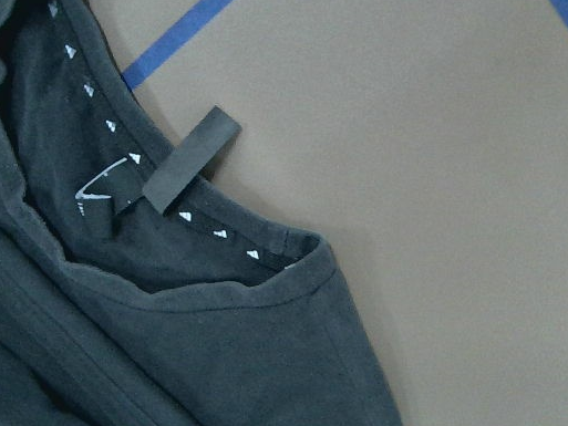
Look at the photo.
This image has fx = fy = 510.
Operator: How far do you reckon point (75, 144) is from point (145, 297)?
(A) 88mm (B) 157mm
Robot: (A)
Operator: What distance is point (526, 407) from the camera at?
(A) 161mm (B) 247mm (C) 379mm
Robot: (B)
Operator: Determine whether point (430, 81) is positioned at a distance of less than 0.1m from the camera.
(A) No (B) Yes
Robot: (A)
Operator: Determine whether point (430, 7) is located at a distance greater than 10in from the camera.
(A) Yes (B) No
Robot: (B)
